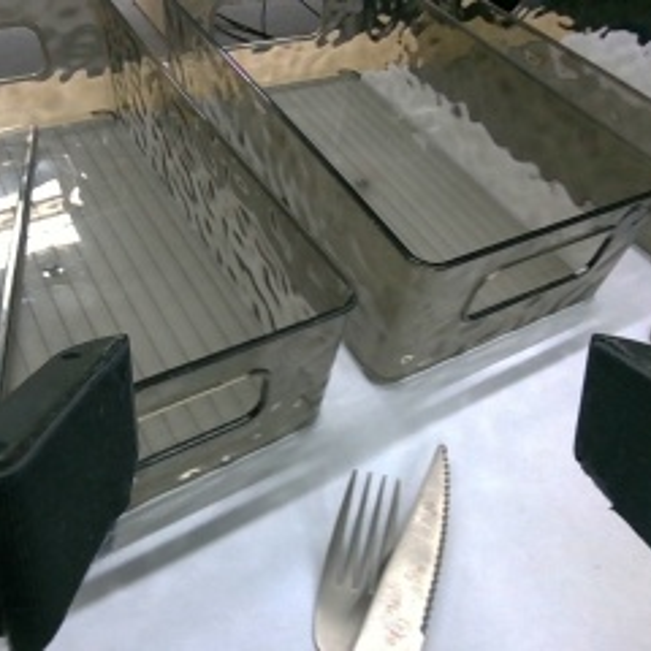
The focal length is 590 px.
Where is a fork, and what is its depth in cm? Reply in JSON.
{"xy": [362, 543], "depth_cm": 21.5}
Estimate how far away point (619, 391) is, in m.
0.087
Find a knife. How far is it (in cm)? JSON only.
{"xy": [405, 573], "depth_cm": 20.3}
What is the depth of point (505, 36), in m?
0.375
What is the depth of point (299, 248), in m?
0.214
